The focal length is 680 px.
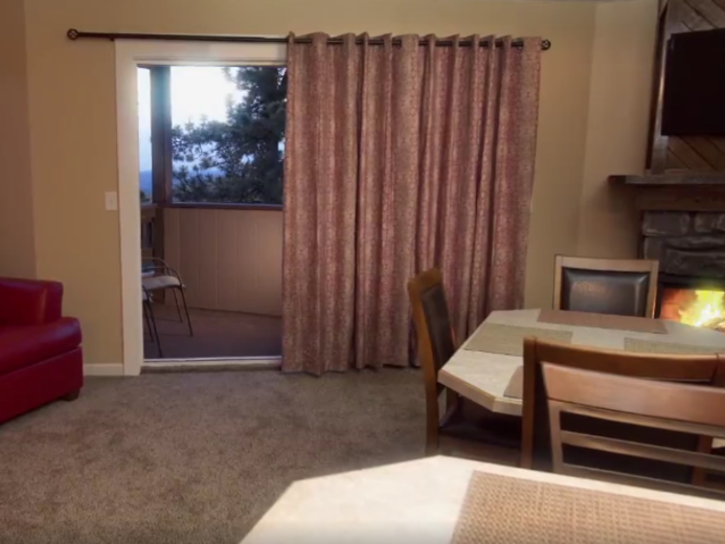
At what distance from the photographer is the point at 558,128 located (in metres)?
4.27

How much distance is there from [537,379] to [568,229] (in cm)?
295

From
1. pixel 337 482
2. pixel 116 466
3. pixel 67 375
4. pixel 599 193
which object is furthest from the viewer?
pixel 599 193

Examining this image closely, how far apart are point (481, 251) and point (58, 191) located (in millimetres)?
2587

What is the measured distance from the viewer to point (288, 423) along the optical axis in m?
3.44

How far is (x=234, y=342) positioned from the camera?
5.09 meters

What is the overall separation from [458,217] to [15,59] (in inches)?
109

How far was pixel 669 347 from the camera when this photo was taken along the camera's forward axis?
90.2 inches

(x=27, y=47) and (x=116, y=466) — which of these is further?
(x=27, y=47)

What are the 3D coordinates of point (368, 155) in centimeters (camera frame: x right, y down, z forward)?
(4, -70, 405)

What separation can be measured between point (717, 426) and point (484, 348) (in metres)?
1.05

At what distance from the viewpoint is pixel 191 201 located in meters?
6.09

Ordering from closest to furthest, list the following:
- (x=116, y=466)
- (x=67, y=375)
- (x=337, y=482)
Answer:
(x=337, y=482) < (x=116, y=466) < (x=67, y=375)

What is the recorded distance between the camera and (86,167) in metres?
4.03

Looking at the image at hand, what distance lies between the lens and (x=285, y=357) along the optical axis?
4240 millimetres

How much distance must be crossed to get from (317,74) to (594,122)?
1.78m

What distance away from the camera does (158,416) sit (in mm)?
3500

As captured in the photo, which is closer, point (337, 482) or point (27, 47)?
point (337, 482)

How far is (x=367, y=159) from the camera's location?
13.3ft

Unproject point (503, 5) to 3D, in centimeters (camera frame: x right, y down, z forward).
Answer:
(86, -162, 412)

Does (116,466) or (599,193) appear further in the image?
(599,193)

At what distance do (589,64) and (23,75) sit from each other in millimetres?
3403

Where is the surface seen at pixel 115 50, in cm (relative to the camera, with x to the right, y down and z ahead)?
(-144, -129, 394)
